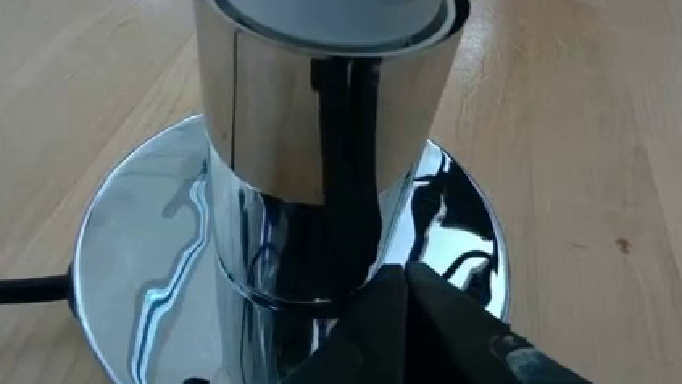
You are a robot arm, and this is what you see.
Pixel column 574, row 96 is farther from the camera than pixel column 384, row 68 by 15.0cm.
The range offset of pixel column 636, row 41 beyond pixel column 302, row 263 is 16.0cm.
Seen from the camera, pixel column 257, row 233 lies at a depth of 9.4cm.
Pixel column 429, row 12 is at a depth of 7.3cm.
